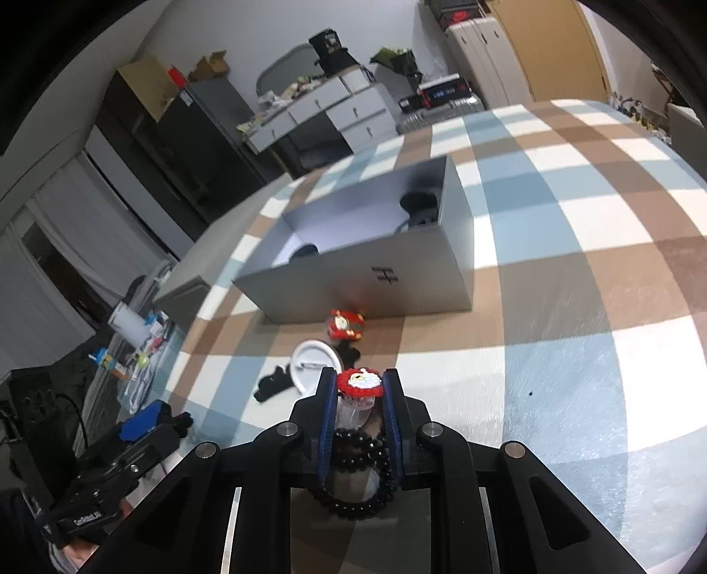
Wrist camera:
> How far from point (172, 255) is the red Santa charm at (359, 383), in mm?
It comes to 3439mm.
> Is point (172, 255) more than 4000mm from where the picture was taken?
no
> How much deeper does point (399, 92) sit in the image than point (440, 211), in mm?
Around 1311mm deeper.
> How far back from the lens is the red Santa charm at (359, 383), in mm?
It's roughly 114mm from the lens.
